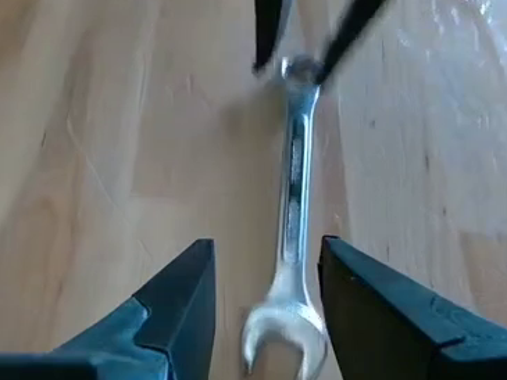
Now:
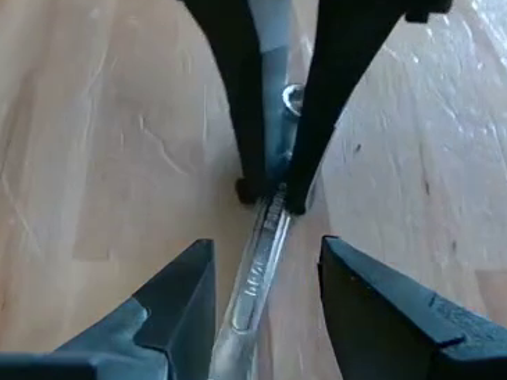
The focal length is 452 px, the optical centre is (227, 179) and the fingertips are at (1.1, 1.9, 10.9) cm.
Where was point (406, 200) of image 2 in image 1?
[408, 169]
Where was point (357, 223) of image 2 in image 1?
[368, 184]
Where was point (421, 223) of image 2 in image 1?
[419, 190]
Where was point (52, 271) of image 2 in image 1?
[113, 205]
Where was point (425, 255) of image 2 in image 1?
[421, 215]
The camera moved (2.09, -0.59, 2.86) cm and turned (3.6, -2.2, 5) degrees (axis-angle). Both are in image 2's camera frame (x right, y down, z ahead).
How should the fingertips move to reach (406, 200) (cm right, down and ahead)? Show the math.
In image 1: (408, 169)
Lens distortion: small
With the camera's turn undone = (408, 169) rotated by (-3.6, 2.2, -5) degrees = (428, 181)
Shift in x = 428 - 406 = 22 px
Pixels from centre = 428 - 227 = 201 px
Depth = (focal length * move right - pixels from centre * move ahead) / shift = (452 * 2.09 - 201 * 2.86) / 22 = (944.68 - 574.86) / 22 = 369.82 / 22 = 16.8 cm
Right of the camera = (x - centre x) * depth / focal length = (406 - 227) * 16.8 / 452 = 6.7 cm
Down from the camera = (y - centre y) * depth / focal length = (200 - 179) * 16.8 / 452 = 0.8 cm
Offset = (right, down, depth) - fingertips = (6.7, 0.8, 16.8) - (1.1, 1.9, 10.9) = (5.6, -1.1, 5.9) cm
Between the fingers? no
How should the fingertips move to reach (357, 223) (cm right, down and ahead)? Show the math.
In image 1: (368, 184)
Lens distortion: small
With the camera's turn undone = (368, 184) rotated by (-3.6, 2.2, -5) degrees = (389, 199)
Shift in x = 389 - 357 = 32 px
Pixels from centre = 389 - 227 = 162 px
Depth = (focal length * move right - pixels from centre * move ahead) / shift = (452 * 2.09 - 162 * 2.86) / 32 = (944.68 - 463.32) / 32 = 481.36 / 32 = 15.0 cm
Right of the camera = (x - centre x) * depth / focal length = (357 - 227) * 15.0 / 452 = 4.3 cm
Down from the camera = (y - centre y) * depth / focal length = (223 - 179) * 15.0 / 452 = 1.5 cm
Offset = (right, down, depth) - fingertips = (4.3, 1.5, 15.0) - (1.1, 1.9, 10.9) = (3.2, -0.4, 4.1) cm
Between the fingers? no
